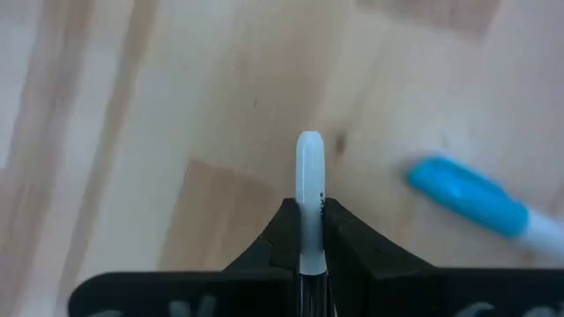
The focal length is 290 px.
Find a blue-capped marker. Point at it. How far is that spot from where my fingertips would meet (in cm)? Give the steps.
Where the fingertips would meet: pixel (310, 208), depth ≈ 10.9 cm
Blue-capped marker: pixel (455, 186), depth ≈ 8.5 cm
Ahead = object depth - fingertip depth = 8.5 - 10.9 = -2.4 cm
Right of the fingertips ≈ 4.1 cm
Down from the fingertips ≈ -1.0 cm
Total distance = sqrt(ahead^2 + right^2 + down^2) = sqrt((-2.4)^2 + 4.1^2 + (-1.0)^2) = 4.9 cm
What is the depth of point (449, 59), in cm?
9.1
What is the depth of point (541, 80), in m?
0.088
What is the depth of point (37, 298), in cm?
12.2
